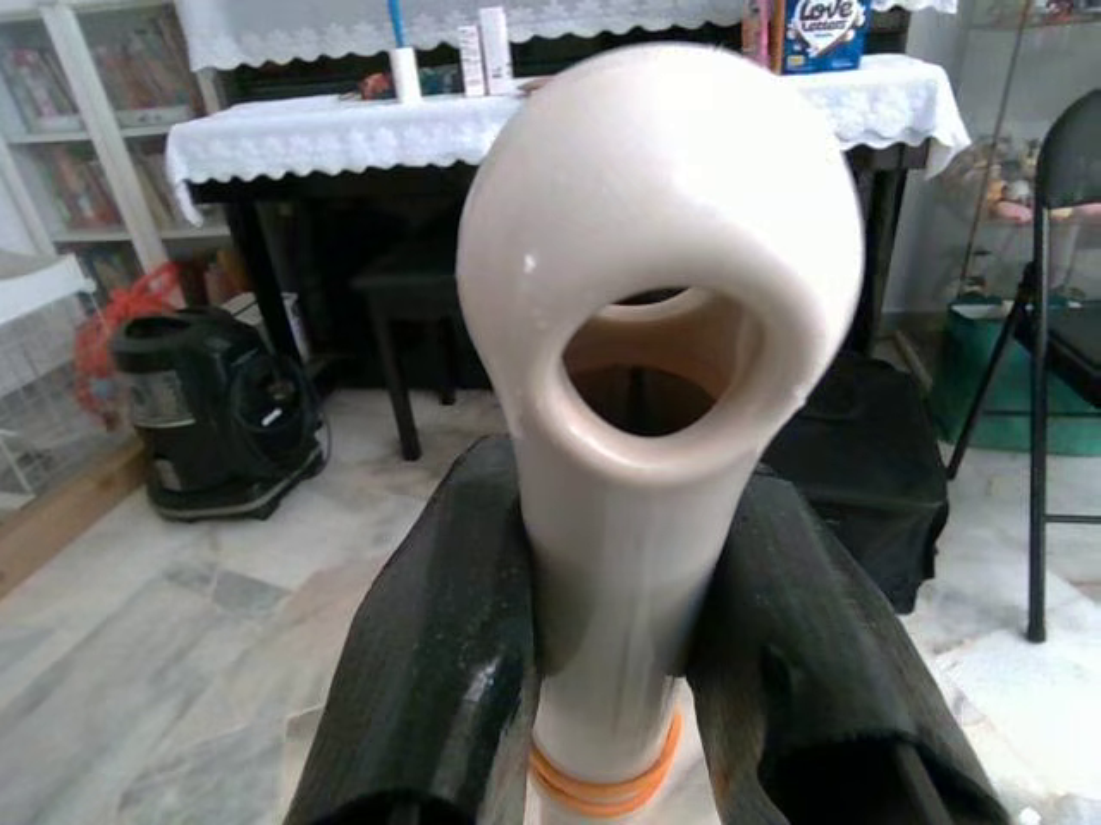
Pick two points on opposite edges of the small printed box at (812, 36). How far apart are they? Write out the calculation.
Physical size ≈ 12.6 cm
Opposite edges: (783, 36), (864, 36)
Size in pixels = 864 - 783 = 81 px
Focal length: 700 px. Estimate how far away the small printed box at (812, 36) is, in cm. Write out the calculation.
Distance from the camera = focal length * physical size / size in pixels = 700 * 12.6 / 81 = 108.9 cm
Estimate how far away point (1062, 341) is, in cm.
100.5
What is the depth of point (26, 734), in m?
0.99
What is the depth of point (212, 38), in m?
1.44
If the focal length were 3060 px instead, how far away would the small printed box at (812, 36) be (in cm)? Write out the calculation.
Distance from the camera = focal length * physical size / size in pixels = 3060 * 12.6 / 81 = 476.0 cm
